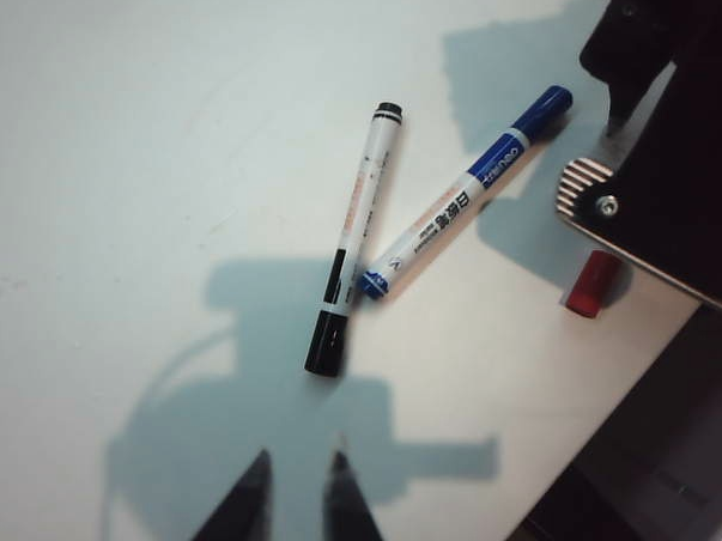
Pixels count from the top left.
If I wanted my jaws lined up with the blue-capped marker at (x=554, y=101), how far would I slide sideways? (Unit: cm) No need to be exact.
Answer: right: 11
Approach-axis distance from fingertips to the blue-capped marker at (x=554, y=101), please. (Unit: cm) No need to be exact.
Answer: 22
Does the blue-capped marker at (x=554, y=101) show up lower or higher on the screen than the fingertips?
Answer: higher
